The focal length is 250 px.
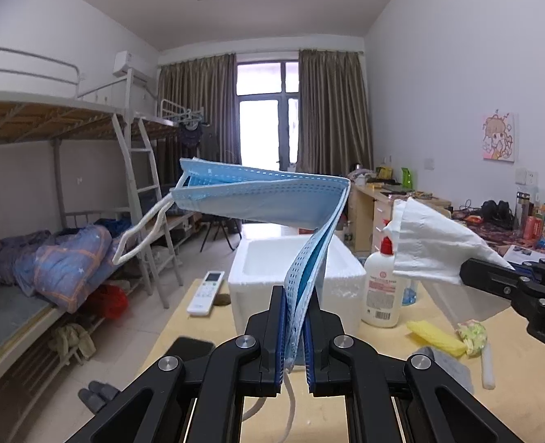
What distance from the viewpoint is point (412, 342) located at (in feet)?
1.141

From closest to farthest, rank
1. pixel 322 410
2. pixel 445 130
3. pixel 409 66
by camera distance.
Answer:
pixel 322 410 → pixel 445 130 → pixel 409 66

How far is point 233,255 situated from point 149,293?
1.061m

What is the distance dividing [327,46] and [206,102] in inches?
80.58

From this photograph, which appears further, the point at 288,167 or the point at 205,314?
the point at 288,167

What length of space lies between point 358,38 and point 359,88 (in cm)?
94.4

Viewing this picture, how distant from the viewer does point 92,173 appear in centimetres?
226.1

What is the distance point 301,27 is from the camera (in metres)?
2.934

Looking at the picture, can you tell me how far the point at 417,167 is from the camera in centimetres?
212.2

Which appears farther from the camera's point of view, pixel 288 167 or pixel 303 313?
pixel 288 167

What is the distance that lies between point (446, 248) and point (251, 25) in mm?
3973

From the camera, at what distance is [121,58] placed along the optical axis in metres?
2.214

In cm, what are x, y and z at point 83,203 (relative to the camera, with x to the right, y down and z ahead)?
(-202.2, -19.9, 211.7)

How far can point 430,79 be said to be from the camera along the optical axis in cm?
161.9

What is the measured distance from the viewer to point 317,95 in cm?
330.7

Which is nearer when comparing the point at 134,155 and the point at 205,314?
the point at 205,314

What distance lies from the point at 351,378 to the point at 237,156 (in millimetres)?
3756

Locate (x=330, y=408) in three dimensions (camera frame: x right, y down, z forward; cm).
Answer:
(6.9, 24.1, 25.3)

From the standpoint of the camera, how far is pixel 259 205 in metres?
0.125

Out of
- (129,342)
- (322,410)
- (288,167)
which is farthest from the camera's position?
(288,167)

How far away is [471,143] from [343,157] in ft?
7.519

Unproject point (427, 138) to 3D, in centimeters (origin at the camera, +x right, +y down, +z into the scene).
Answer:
(138.0, -76.6, 187.2)

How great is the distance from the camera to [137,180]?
10.514ft
